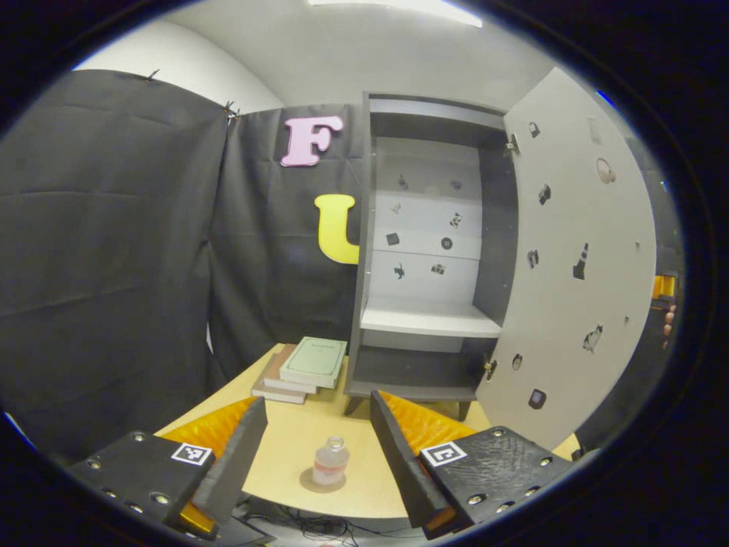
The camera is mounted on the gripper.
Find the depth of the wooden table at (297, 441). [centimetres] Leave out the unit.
46.6
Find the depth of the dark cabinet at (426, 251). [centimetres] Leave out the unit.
78.7
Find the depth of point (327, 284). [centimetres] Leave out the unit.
98.5
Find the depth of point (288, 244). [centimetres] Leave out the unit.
97.7
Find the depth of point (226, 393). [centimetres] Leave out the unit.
57.9
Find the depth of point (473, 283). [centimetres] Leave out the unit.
78.8
